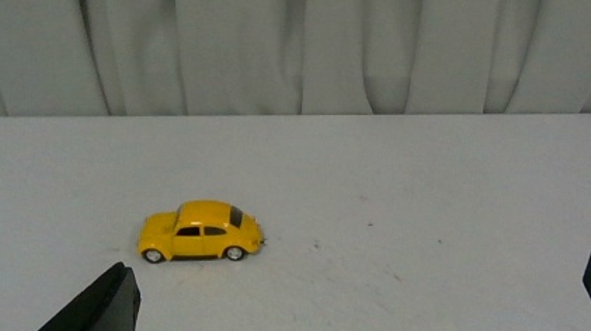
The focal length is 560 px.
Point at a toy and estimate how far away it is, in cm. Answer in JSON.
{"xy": [209, 229], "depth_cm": 44.6}
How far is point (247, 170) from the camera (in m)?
0.616
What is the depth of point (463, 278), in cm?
45.8
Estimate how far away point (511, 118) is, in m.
0.700
